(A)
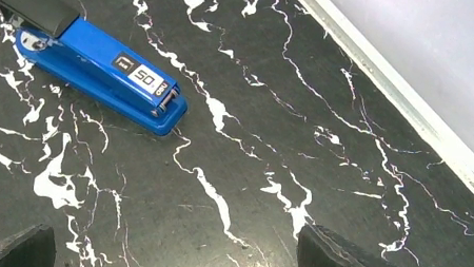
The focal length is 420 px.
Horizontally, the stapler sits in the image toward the left.
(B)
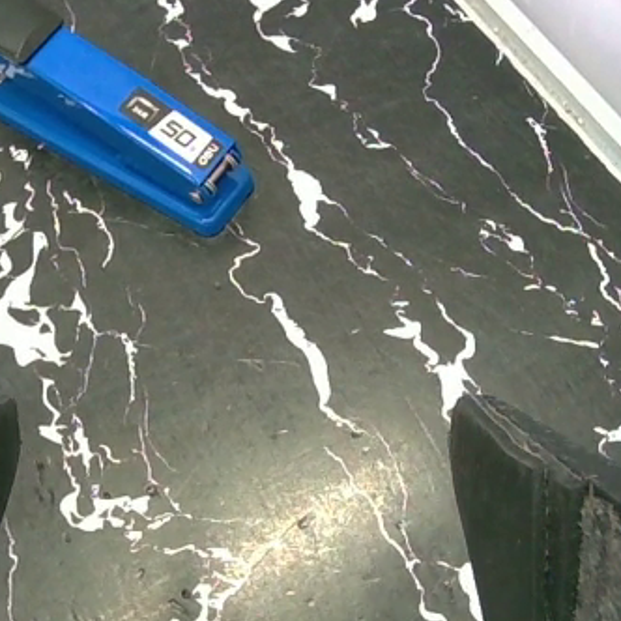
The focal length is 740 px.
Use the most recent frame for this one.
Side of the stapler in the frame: left.
